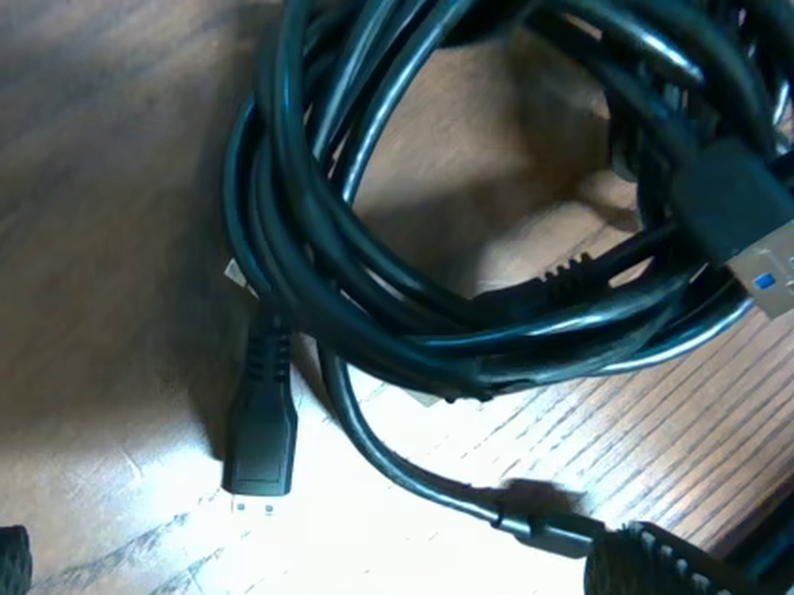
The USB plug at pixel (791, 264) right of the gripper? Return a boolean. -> true
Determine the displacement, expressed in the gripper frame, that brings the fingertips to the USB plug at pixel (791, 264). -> right: 8.0cm; up: 3.9cm; forward: 2.5cm
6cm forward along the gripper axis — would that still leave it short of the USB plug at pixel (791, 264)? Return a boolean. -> false
